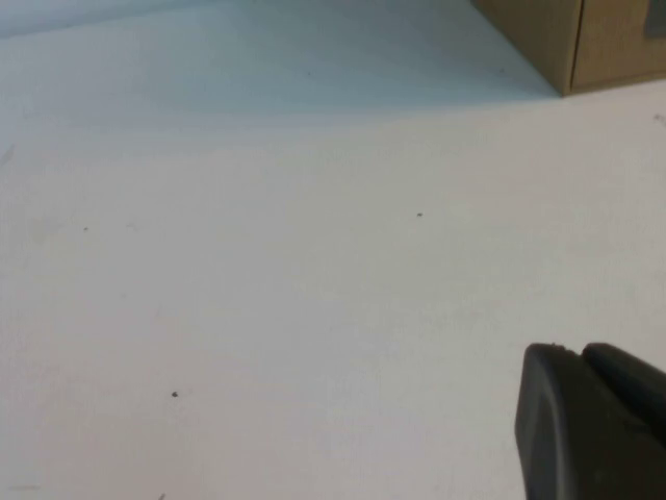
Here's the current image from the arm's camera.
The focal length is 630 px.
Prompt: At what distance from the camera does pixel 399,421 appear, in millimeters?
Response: Pixel 399,421 sits about 260 millimeters away.

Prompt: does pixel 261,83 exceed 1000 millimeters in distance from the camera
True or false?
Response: false

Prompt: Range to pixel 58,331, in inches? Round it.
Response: It's roughly 13 inches from the lens.

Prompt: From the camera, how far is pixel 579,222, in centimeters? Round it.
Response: I'd estimate 34 centimeters.

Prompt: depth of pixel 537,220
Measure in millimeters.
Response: I'd estimate 342 millimeters.

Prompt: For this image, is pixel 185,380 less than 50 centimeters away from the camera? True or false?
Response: true

